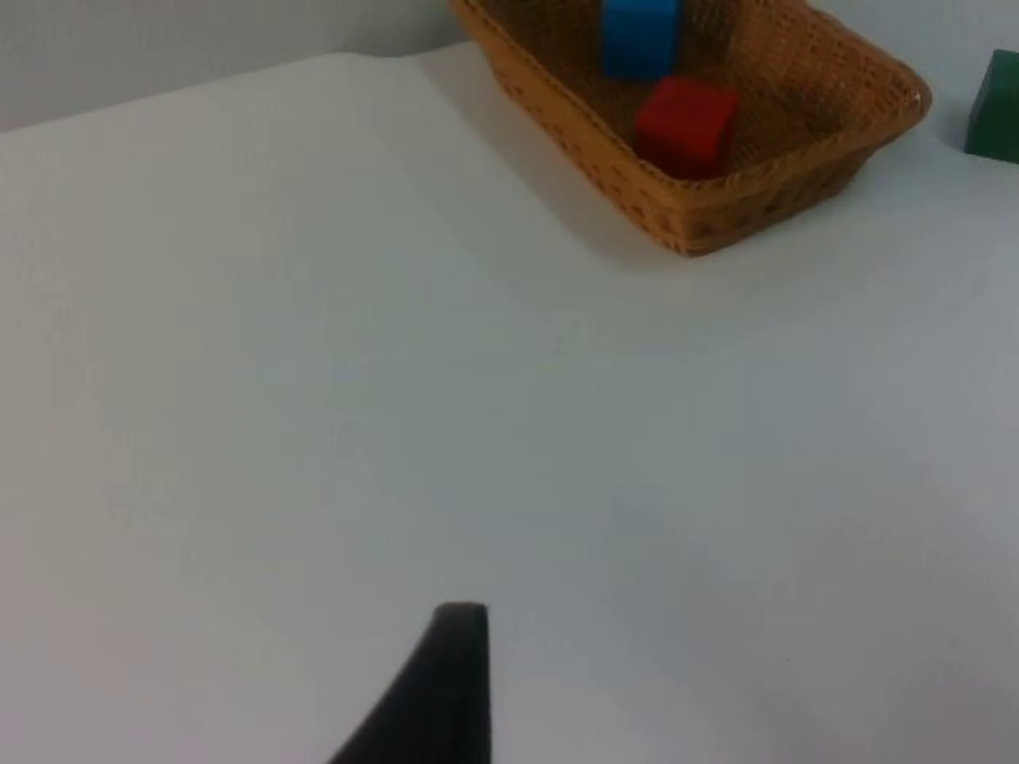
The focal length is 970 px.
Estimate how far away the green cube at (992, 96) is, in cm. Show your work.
Actual span ≈ 6.1 cm
Edges: (992, 58), (992, 156)
Apparent span = 156 − 58 = 98 px
Depth = focal length × actual span / apparent span = 970 × 6.1 / 98 = 60.4 cm
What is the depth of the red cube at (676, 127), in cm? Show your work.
Actual span ≈ 5.8 cm
Edges: (636, 119), (732, 138)
Apparent span = √((732 − 636)² + (138 − 119)²) = 98 px
Depth = focal length × actual span / apparent span = 970 × 5.8 / 98 = 57.4 cm
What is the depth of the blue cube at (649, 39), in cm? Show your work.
Actual span ≈ 5.1 cm
Edges: (602, 39), (679, 39)
Apparent span = 679 − 602 = 77 px
Depth = focal length × actual span / apparent span = 970 × 5.1 / 77 = 64.2 cm
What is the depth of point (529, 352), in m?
0.54
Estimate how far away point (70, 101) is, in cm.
67.9
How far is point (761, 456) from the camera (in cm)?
48.8
